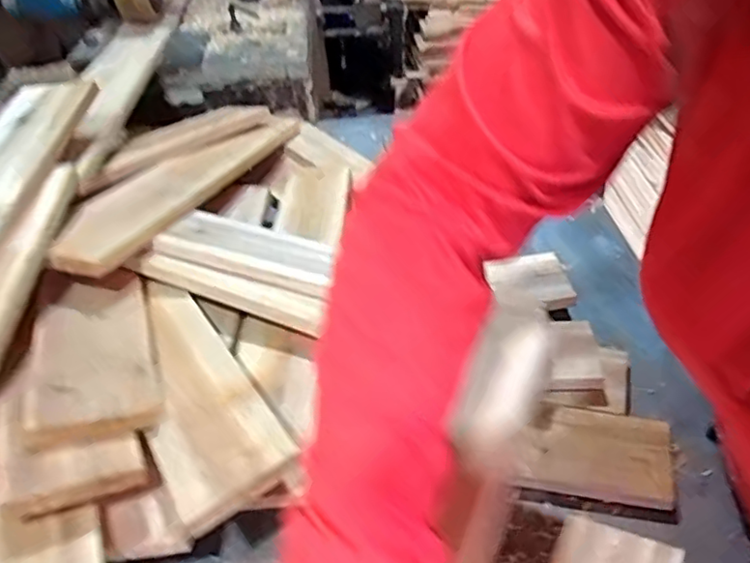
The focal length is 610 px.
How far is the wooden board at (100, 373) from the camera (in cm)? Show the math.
Opposite edges: (75, 283), (75, 442)
True size ≈ 12.6 cm
Size in the image = 442 - 283 = 159 px
Distance from the camera = focal length * true size / size in the image = 610 * 12.6 / 159 = 48.3 cm
